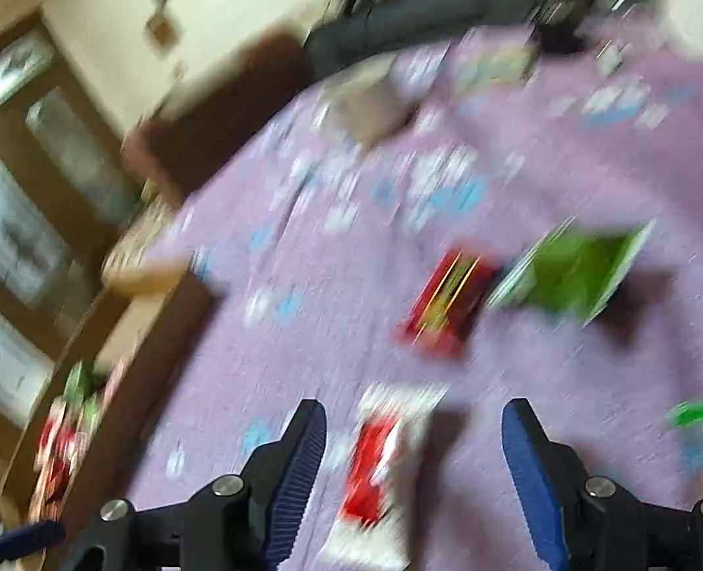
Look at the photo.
Say the depth of the point at 352,269. Roughly is fine.
Answer:
0.25 m
please estimate depth for the point at 95,193
Roughly is fine.
Answer:
2.73 m
How far apart, point to point, are the point at 318,443 and the point at 646,183? Roughly is fine.
Answer:
0.21 m
